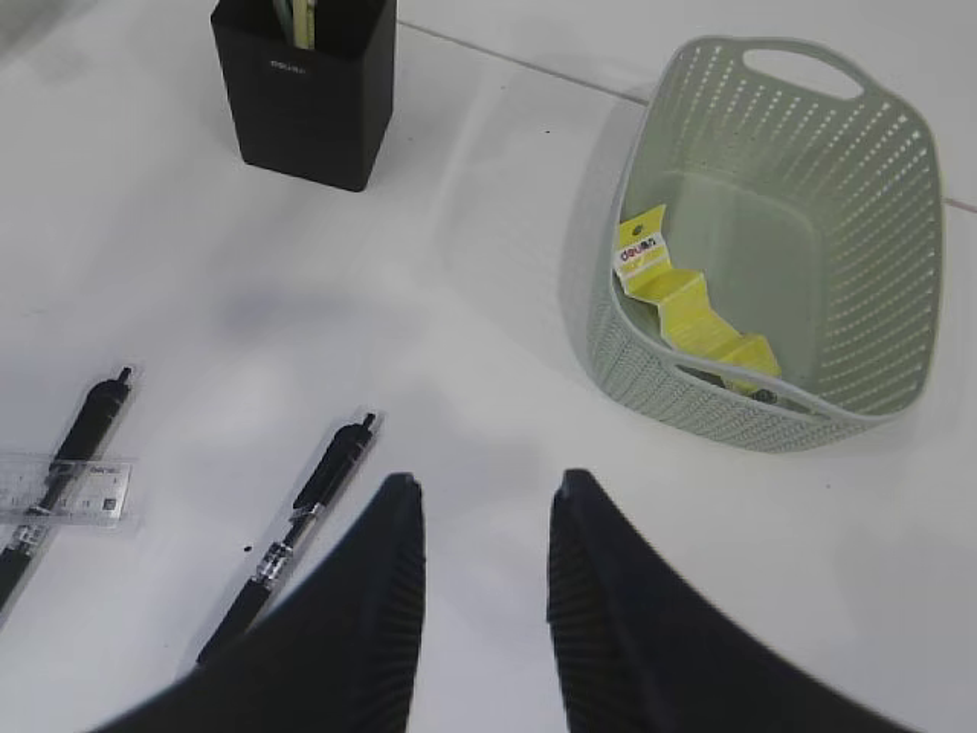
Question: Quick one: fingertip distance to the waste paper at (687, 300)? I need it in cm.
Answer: 33 centimeters, roughly.

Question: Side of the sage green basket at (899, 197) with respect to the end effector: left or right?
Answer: Confirmed: right.

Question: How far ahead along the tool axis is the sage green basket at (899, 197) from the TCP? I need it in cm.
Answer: About 30 centimeters, forward only.

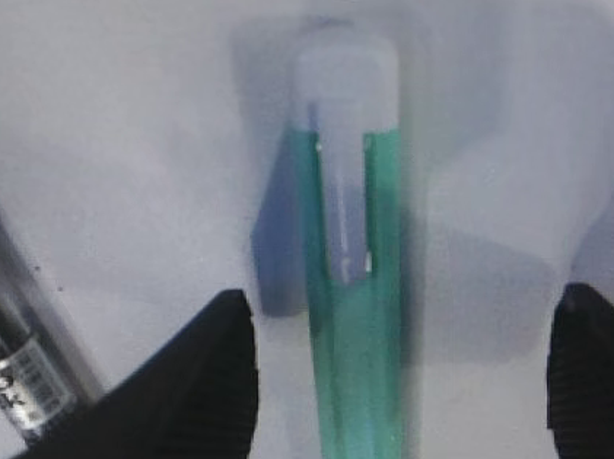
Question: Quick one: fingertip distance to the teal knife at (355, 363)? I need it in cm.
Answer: 1 centimeter, roughly.

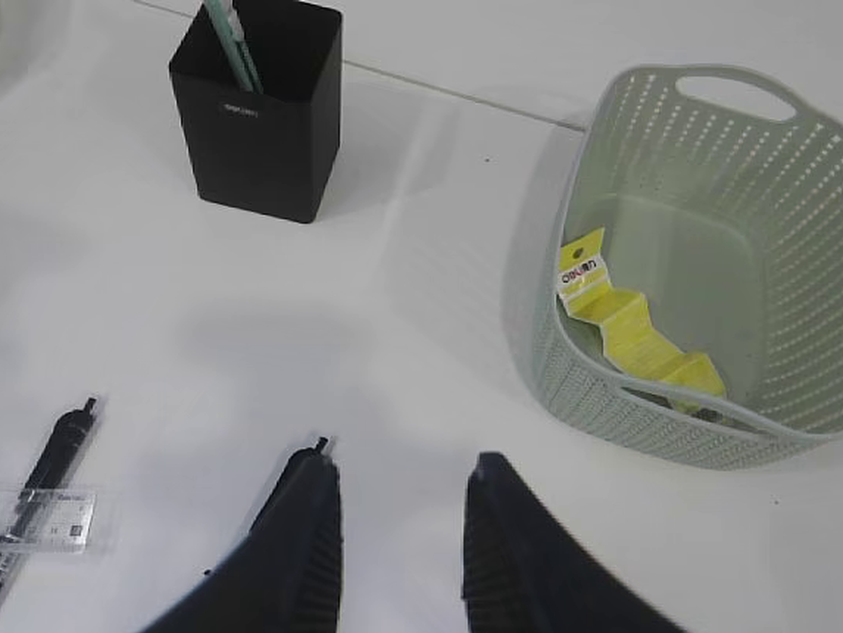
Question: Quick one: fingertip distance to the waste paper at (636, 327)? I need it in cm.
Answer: 33 centimeters, roughly.

